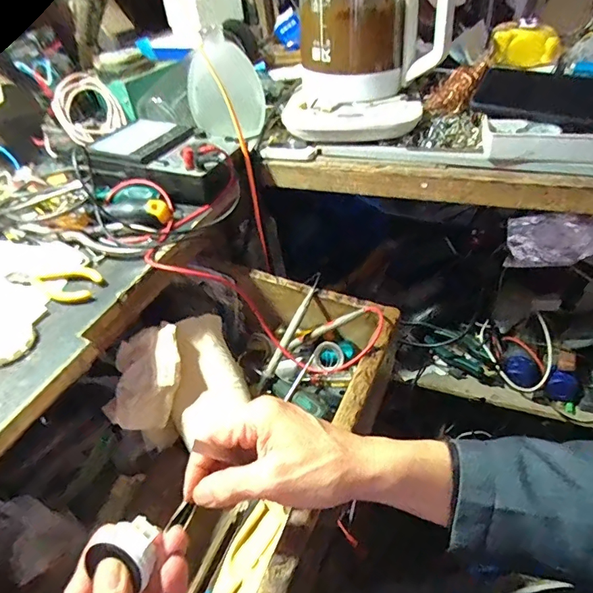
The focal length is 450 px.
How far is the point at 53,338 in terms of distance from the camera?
0.372 meters

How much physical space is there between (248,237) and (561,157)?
38.9 cm

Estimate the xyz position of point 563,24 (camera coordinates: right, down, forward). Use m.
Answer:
(1.264, -1.287, 2.109)

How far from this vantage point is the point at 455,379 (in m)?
0.742

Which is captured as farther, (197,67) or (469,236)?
(469,236)

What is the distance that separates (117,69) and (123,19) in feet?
0.579

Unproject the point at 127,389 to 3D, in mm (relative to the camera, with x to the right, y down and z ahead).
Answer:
(-165, 91, 437)

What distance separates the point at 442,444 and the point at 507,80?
42.0 cm

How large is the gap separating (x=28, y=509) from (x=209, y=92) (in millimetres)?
479

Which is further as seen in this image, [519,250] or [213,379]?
[519,250]

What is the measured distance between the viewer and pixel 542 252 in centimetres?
67.2

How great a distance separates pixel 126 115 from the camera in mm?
632

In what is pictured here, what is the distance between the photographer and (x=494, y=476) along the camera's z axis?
12.10 inches

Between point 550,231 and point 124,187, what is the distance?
2.082 ft

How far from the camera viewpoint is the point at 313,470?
29.5 centimetres

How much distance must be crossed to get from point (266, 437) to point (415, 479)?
108 mm

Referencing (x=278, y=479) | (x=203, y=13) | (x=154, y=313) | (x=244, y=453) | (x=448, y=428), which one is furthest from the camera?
(x=448, y=428)

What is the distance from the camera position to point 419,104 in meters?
0.533

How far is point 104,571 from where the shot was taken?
25.9 cm

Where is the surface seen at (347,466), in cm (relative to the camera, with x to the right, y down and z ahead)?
(3.5, 11.5, 30.2)

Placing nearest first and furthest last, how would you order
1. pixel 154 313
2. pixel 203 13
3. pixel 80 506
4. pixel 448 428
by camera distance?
pixel 80 506 < pixel 154 313 < pixel 203 13 < pixel 448 428

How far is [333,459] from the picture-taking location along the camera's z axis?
30.1 cm

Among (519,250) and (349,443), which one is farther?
(519,250)
